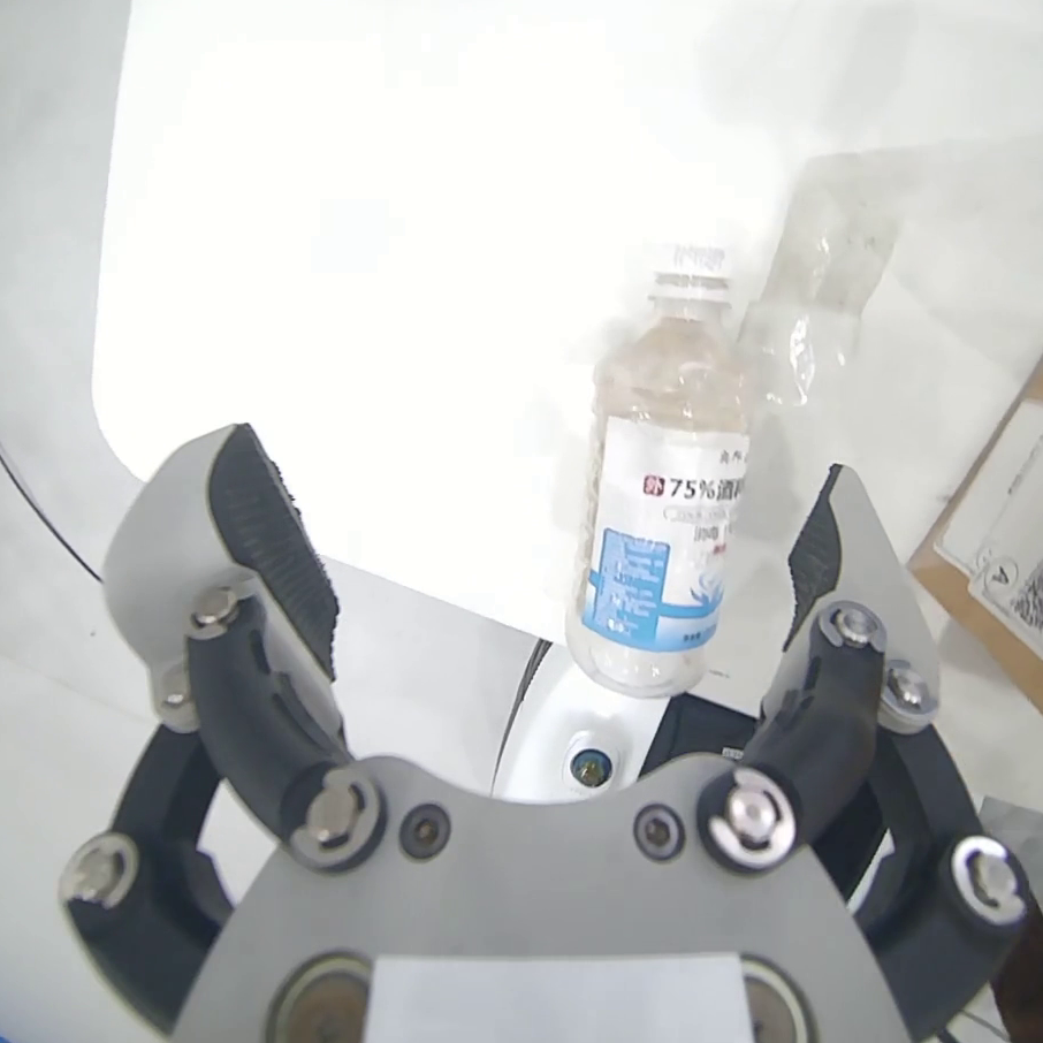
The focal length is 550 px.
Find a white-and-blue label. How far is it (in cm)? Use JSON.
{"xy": [668, 487], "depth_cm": 19.9}
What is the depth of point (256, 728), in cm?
7.0
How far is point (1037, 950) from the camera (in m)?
0.77
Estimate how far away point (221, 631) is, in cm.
8.0
